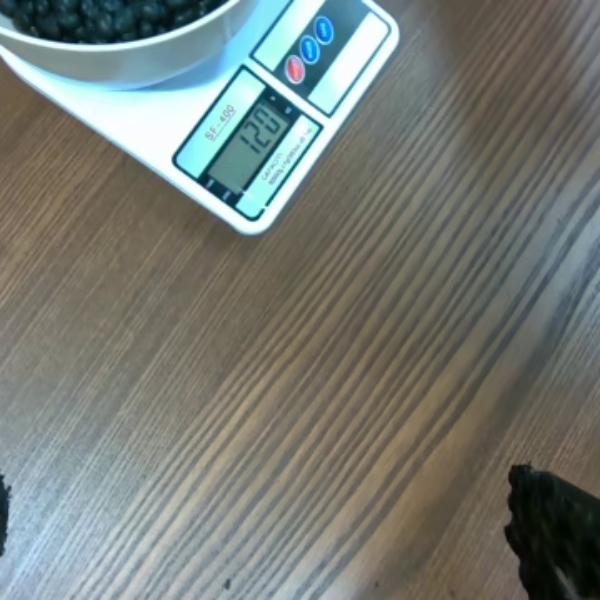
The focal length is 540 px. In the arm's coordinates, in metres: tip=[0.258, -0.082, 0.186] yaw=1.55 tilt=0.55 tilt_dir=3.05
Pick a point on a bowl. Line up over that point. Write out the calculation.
Bowl: at (125, 65)
Where the gripper would land: (251, 399)
Offset right in the picture ≈ -0.054 m
Offset up in the picture ≈ 0.139 m
Picture right, in the arm's axes = (cos(yaw), sin(yaw)) = (cos(1.55), sin(1.55)) = (0.021, 1.000)
Picture up, in the arm's axes = (-sin(yaw), cos(yaw)) = (-1.000, 0.021)
Move = offset right × picture right + offset up × picture up = -0.054 × (0.021, 1.000) + 0.139 × (-1.000, 0.021) = (-0.140, -0.051) m
Target = tip + move = (0.258, -0.082) + (-0.140, -0.051) = (0.118, -0.133) m
Distance to move = √((-0.140)² + (-0.051)²) = 0.149 m
Lined up already (within 0.02 m)? 0.149 ≥ 0.02, so no
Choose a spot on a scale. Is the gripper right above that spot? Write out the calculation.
Scale: at (229, 127)
Where the gripper would land: (251, 399)
Offset right in the picture ≈ -0.015 m
Offset up in the picture ≈ 0.143 m
Picture right, in the arm's axes = (cos(yaw), sin(yaw)) = (cos(1.55), sin(1.55)) = (0.021, 1.000)
Picture up, in the arm's axes = (-sin(yaw), cos(yaw)) = (-1.000, 0.021)
Move = offset right × picture right + offset up × picture up = -0.015 × (0.021, 1.000) + 0.143 × (-1.000, 0.021) = (-0.143, -0.012) m
Target = tip + move = (0.258, -0.082) + (-0.143, -0.012) = (0.115, -0.094) m
Distance to move = √((-0.143)² + (-0.012)²) = 0.144 m
Lined up (within 0.02 m)? 0.144 ≥ 0.02, so no
